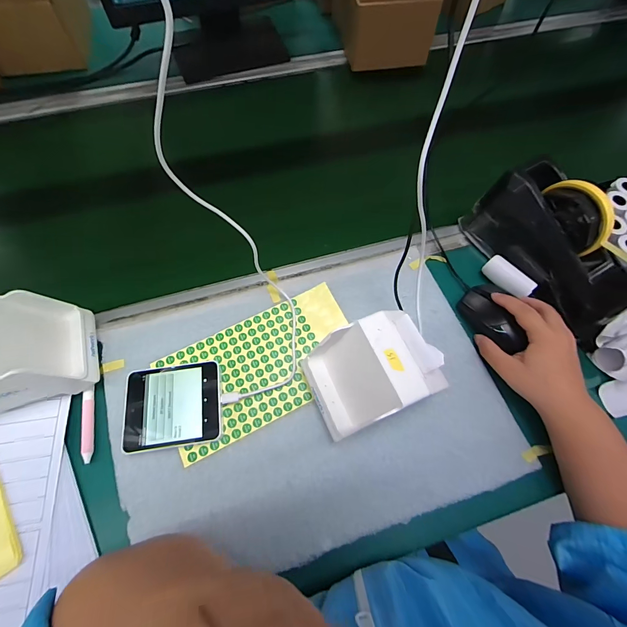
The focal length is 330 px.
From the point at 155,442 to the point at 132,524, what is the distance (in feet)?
0.25

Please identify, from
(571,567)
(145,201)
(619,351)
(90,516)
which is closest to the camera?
(571,567)

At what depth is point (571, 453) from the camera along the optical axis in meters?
0.32

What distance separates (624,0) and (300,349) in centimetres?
112.5

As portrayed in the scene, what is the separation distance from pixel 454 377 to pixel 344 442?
0.15 meters

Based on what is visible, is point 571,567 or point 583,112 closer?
point 571,567

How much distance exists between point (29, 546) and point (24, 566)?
1.4 cm

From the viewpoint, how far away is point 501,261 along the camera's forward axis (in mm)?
421

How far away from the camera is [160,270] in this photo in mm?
720

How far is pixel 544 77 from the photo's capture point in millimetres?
878

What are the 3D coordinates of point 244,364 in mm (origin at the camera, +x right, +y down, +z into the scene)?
(-79, 58, 383)

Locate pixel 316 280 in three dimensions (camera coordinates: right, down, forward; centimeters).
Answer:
(0.3, -4.3, 43.3)

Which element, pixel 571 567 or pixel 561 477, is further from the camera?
pixel 561 477

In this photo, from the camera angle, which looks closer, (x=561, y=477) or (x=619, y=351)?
(x=561, y=477)

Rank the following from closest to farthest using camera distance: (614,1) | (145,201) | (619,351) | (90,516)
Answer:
1. (90,516)
2. (619,351)
3. (145,201)
4. (614,1)

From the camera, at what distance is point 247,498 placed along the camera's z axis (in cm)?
32.6

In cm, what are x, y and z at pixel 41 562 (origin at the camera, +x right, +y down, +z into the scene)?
(-24.1, 22.1, 29.5)

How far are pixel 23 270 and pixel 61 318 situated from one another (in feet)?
1.29

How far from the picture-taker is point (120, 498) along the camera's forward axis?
32.3 cm

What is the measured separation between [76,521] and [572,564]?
17.62 inches

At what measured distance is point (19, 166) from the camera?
584 millimetres

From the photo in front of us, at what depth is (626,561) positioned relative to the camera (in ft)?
0.88

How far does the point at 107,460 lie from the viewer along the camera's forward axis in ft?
1.11
